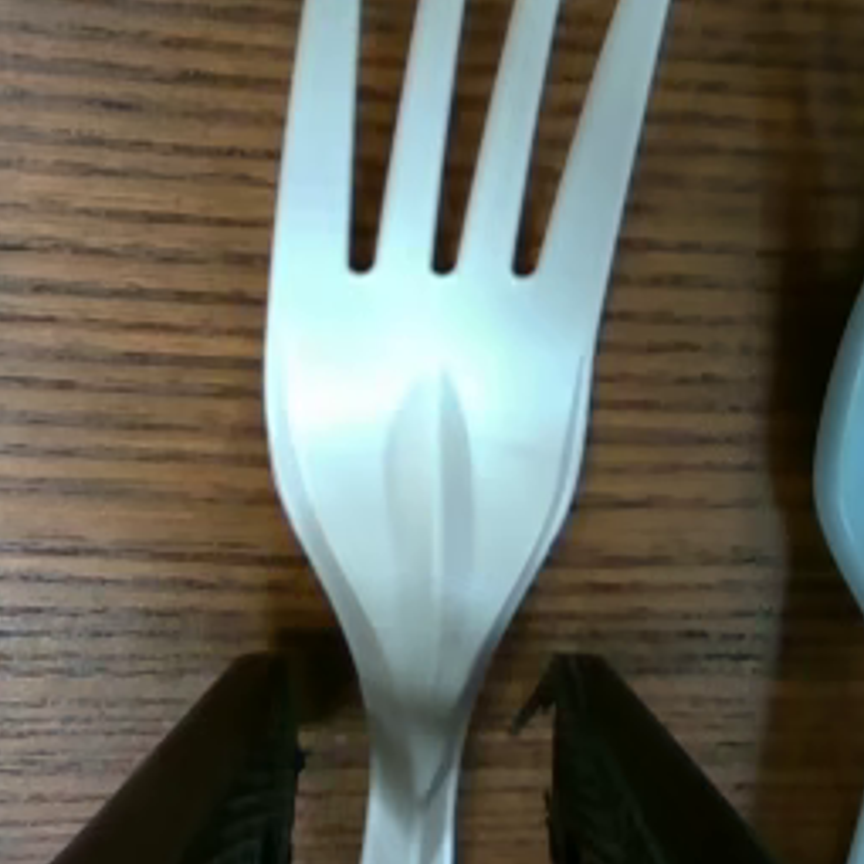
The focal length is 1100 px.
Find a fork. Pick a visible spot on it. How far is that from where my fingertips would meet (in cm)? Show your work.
Where the fingertips would meet: pixel (421, 707), depth ≈ 9.5 cm
Fork: pixel (425, 364), depth ≈ 8.8 cm
Forward = object depth - fingertip depth = 8.8 - 9.5 = -0.7 cm
Right of the fingertips ≈ 0.0 cm
Down from the fingertips ≈ -3.0 cm
Straight-line distance = √(forward² + right² + down²) = √((-0.7)² + 0.0² + (-3.0)²) = 3.1 cm
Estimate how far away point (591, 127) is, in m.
0.086
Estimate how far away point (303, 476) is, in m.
0.090
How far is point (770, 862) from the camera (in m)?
0.060
